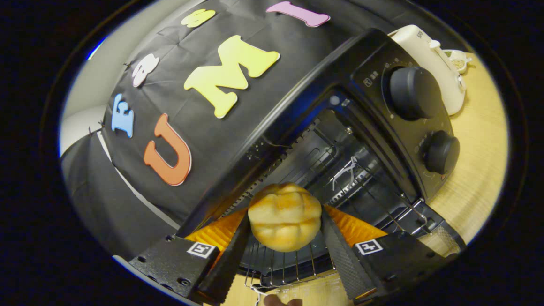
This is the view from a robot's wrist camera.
- the golden round bun at pixel (284, 216) camera distance: 114 mm
- depth to pixel (314, 60): 417 mm
- distance from camera to pixel (175, 201): 599 mm
- line length pixel (288, 51) to the golden round bun at pixel (284, 216): 566 mm
- pixel (219, 224) z distance from camera: 109 mm
- 3D distance between pixel (314, 60) and pixel (259, 54): 199 mm
- spatial distance pixel (246, 108) to pixel (219, 224): 444 mm
- depth at pixel (259, 54): 447 mm
